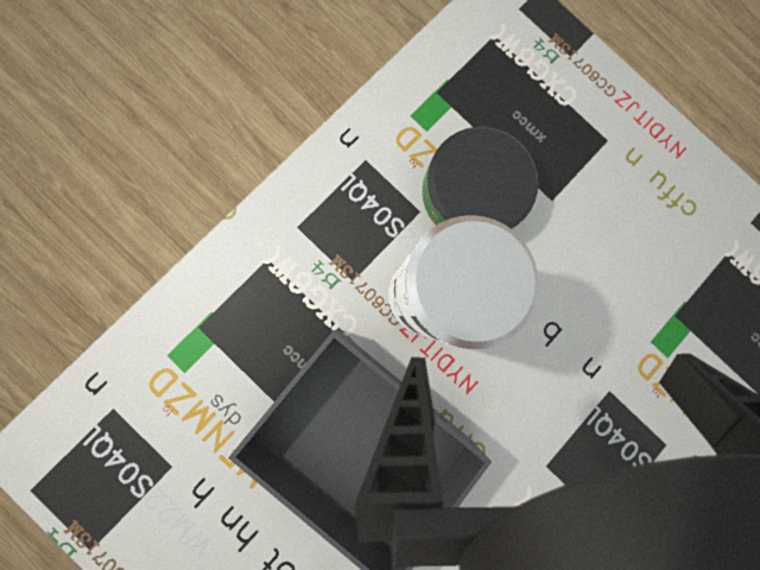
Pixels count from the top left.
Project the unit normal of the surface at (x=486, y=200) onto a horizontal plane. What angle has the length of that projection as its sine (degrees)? 0
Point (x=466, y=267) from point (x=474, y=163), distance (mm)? 130
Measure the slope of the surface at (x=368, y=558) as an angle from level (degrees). 90
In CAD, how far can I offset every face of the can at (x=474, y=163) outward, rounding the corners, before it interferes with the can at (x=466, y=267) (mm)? 18
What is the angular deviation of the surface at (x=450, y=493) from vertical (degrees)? 0
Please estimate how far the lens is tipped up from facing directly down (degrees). 6
